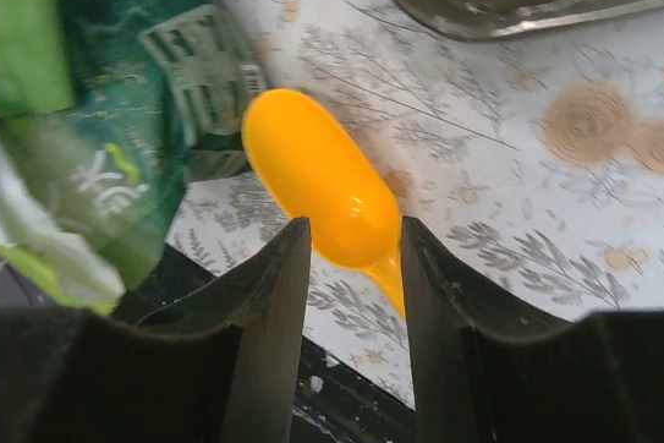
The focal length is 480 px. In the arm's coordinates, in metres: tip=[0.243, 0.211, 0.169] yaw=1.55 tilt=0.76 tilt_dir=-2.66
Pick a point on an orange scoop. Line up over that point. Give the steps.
Orange scoop: pixel (306, 159)
Spot straight below the gripper: (469, 143)
Offset right in the image ≈ -0.090 m
Offset up in the image ≈ -0.010 m
Image right, in the arm's axes = (cos(yaw), sin(yaw)) = (cos(1.55), sin(1.55)) = (0.021, 1.000)
Image up, in the arm's axes = (-sin(yaw), cos(yaw)) = (-1.000, 0.021)
Move = offset right * image right + offset up * image up = -0.090 * (0.021, 1.000) + (-0.010) * (-1.000, 0.021) = (0.008, -0.090) m
Goal = tip + move = (0.243, 0.211) + (0.008, -0.090) = (0.251, 0.121) m
Length of the move = sqrt(0.008^2 + (-0.090)^2) = 0.090 m
Lined up before the move (within 0.02 m)? 0.090 >= 0.02, so no
